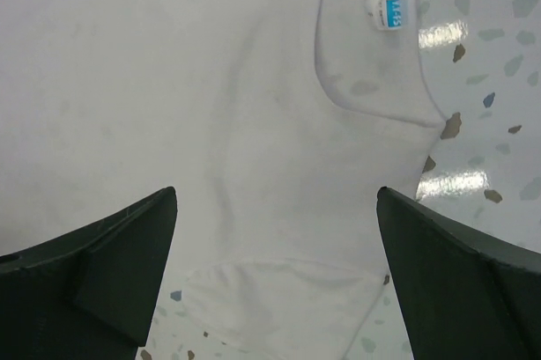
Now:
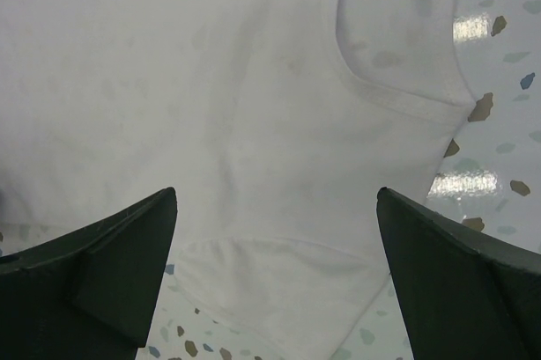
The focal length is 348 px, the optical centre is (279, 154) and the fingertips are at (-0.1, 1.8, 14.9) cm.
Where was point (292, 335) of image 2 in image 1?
[297, 350]
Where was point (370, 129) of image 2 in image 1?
[353, 152]
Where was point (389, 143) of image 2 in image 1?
[372, 163]
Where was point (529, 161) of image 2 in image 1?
[499, 171]
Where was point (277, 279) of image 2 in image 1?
[279, 297]
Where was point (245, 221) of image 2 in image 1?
[245, 245]
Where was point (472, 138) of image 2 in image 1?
[446, 154]
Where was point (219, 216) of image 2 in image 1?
[221, 242]
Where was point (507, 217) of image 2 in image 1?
[484, 223]
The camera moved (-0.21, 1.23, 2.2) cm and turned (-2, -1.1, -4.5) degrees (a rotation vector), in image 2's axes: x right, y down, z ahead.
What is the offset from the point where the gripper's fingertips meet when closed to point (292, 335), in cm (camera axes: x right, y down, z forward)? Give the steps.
In image 1: (297, 350)
Lens distortion: small
With the camera's turn undone = (297, 350) rotated by (2, 1.1, 4.5) degrees = (289, 335)
Parallax in x = 289 - 292 = -3 px, too small to triangulate
Depth: about 31.5 cm
Right of the camera: about 1.2 cm
Down from the camera: about 16.6 cm
From the fingertips = (right, down, depth) - fingertips = (1.2, 16.6, 31.5) - (-0.1, 1.8, 14.9) = (1.3, 14.8, 16.6) cm
Between the fingers? no
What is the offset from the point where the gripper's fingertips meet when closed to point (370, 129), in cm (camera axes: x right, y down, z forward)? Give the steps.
In image 1: (353, 152)
Lens distortion: small
With the camera's turn undone = (353, 152) rotated by (2, 1.1, 4.5) degrees = (360, 146)
Parallax in y = 146 - 129 = 17 px
Pixels from centre = 146 - 154 = -8 px
Depth = (focal length * move down - pixels from centre * move ahead) / parallax = (348 * 1.23 - (-8) * 2.2) / 17 = (428.04 - (-17.6)) / 17 = 445.64 / 17 = 26.2 cm
Right of the camera = (x - centre x) * depth / focal length = (370 - 279) * 26.2 / 348 = 6.9 cm
Down from the camera = (y - centre y) * depth / focal length = (129 - 154) * 26.2 / 348 = -1.9 cm
From the fingertips = (right, down, depth) - fingertips = (6.9, -1.9, 26.2) - (-0.1, 1.8, 14.9) = (7.0, -3.7, 11.3) cm
Between the fingers? no
